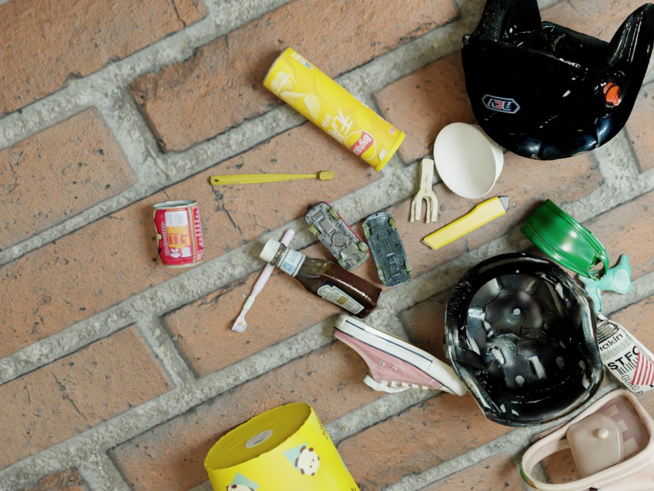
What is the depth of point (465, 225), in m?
0.997
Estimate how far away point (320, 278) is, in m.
0.954
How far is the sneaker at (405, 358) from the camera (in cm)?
100.5
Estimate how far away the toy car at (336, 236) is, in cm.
97.7
